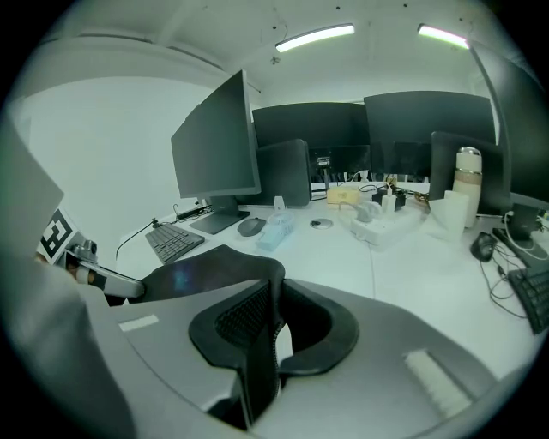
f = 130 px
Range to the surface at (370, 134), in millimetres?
443 millimetres, roughly.
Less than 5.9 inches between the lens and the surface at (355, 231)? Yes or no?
No.
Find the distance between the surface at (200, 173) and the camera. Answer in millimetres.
Close to 406 millimetres.
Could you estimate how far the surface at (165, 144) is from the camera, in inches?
Depth: 40.3 inches.
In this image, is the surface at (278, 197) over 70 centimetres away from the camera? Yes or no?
No.
